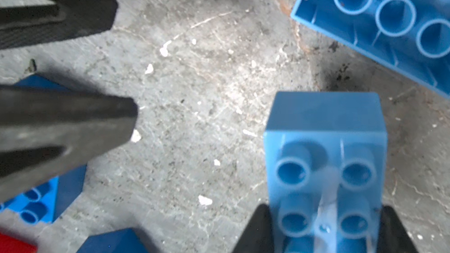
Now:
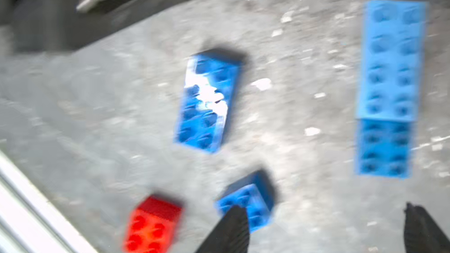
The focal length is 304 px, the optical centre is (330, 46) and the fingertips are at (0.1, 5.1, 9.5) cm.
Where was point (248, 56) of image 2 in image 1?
[101, 92]
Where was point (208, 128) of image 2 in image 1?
[35, 200]
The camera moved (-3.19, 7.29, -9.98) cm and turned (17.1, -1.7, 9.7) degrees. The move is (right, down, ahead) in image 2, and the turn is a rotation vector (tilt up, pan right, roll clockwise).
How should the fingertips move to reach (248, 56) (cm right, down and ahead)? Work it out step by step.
Same point in image 1: (101, 92)
Lens distortion: small
With the camera's turn undone = (101, 92) rotated by (-17.1, 1.7, -9.7) degrees = (109, 233)
Disparity in y = 233 - 56 = 177 px
Pixels from centre = 233 - 46 = 187 px
Depth = (focal length * move down - pixels from centre * move ahead) / disparity = (304 * 7.29 - 187 * (-9.98)) / 177 = (2216.16 - (-1866.26)) / 177 = 4082.42 / 177 = 23.1 cm
Right of the camera = (x - centre x) * depth / focal length = (248 - 330) * 23.1 / 304 = -6.2 cm
Down from the camera = (y - centre y) * depth / focal length = (56 - 46) * 23.1 / 304 = 0.8 cm
Offset = (right, down, depth) - fingertips = (-6.2, 0.8, 23.1) - (0.1, 5.1, 9.5) = (-6.3, -4.3, 13.6) cm
If I closed now, would that point be between the fingertips? no
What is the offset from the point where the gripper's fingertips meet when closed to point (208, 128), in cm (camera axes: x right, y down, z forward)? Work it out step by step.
Same point in image 1: (35, 200)
Lens distortion: small
With the camera's turn undone = (35, 200) rotated by (-17.1, 1.7, -9.7) degrees = (22, 396)
Disparity in y = 396 - 128 = 268 px
Pixels from centre = 396 - 46 = 350 px
Depth = (focal length * move down - pixels from centre * move ahead) / disparity = (304 * 7.29 - 350 * (-9.98)) / 268 = (2216.16 - (-3493)) / 268 = 5709.16 / 268 = 21.3 cm
Right of the camera: about -8.5 cm
Down from the camera: about 5.4 cm
Offset = (right, down, depth) - fingertips = (-8.5, 5.4, 21.3) - (0.1, 5.1, 9.5) = (-8.6, 0.3, 11.8) cm
If I closed now, would that point be between the fingertips? no
